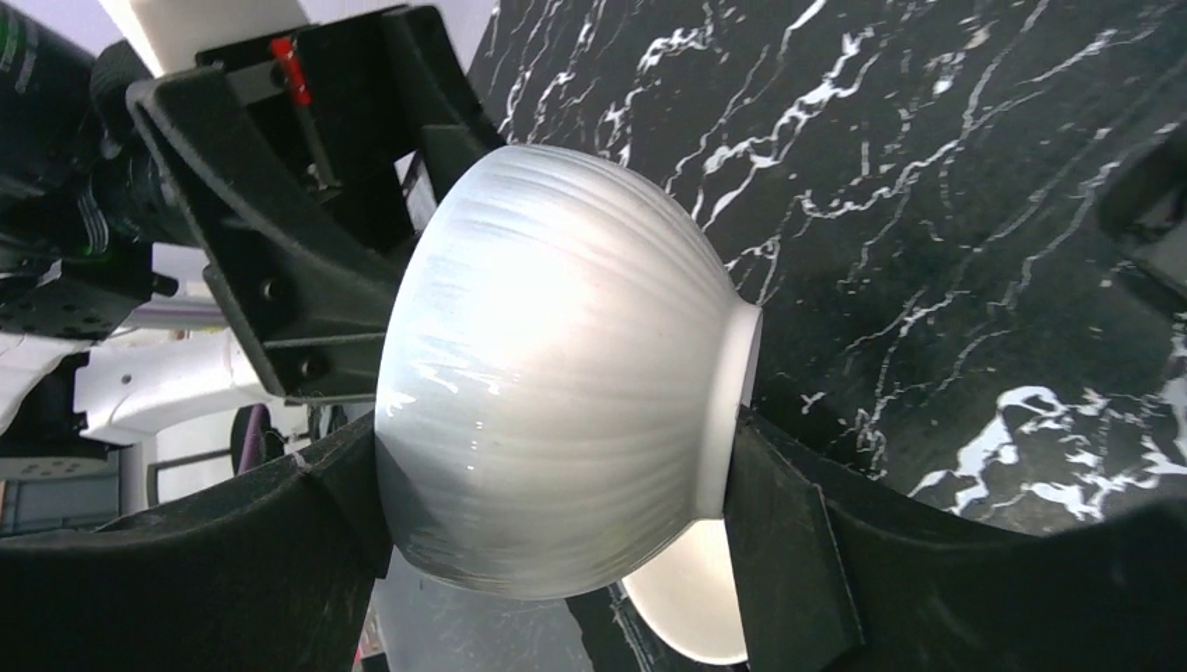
Measure the width of the pale ribbed bowl from the image.
A. 7.1 cm B. 10.9 cm
=> A.
